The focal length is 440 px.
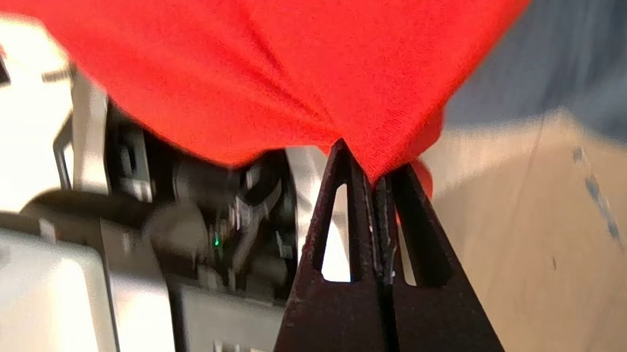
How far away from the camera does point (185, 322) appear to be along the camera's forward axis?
339 millimetres

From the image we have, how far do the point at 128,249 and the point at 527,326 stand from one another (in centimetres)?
86.9

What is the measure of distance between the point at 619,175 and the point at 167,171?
77.9 centimetres

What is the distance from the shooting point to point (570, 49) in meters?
0.173

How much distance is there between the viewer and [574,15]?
163 millimetres

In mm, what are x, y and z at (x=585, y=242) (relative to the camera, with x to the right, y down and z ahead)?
(514, 125, 812)

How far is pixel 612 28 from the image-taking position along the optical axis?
0.156m

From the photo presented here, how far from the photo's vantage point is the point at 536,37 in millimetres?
177

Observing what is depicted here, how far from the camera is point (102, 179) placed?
0.722m

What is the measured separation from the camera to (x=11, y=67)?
3.360 feet

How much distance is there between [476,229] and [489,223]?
2.9cm

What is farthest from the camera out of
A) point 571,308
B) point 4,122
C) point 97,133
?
point 4,122

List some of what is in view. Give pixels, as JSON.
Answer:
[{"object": "red fabric", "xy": [271, 39]}]

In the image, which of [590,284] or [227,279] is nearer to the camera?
[227,279]

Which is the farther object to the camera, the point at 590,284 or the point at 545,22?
the point at 590,284

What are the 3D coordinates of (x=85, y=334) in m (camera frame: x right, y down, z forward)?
(-0.184, 0.128, 0.361)

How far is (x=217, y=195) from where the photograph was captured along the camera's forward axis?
28.50 inches

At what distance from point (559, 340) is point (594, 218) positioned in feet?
0.985
